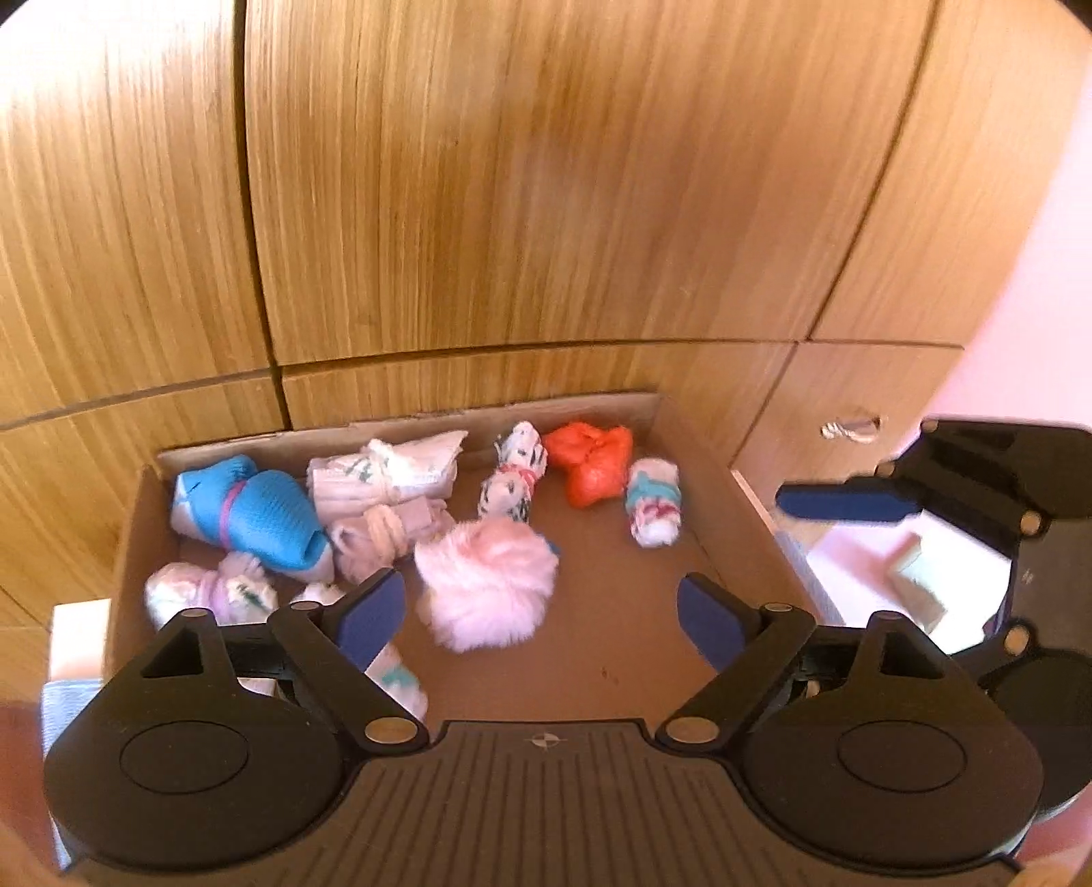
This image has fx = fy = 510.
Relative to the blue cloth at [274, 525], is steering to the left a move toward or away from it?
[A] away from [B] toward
B
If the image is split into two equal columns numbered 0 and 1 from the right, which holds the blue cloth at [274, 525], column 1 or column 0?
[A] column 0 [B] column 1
B
